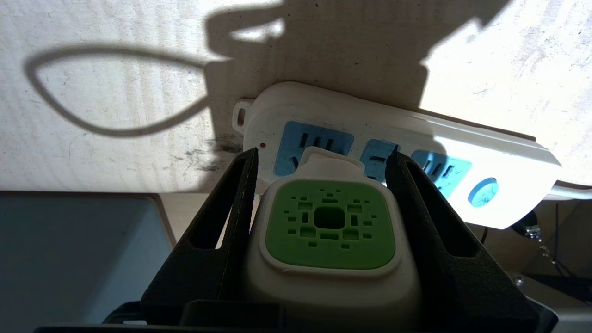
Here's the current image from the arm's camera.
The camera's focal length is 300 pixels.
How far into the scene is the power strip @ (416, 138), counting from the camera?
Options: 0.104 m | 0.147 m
0.147 m
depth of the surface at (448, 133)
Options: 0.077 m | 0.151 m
0.151 m
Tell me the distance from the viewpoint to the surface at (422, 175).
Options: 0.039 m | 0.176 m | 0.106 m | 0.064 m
0.106 m
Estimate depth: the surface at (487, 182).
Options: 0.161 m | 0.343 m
0.161 m
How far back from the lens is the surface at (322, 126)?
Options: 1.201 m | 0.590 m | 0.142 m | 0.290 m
0.142 m
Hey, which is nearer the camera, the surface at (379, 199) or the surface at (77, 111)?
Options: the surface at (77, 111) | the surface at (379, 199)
the surface at (379, 199)
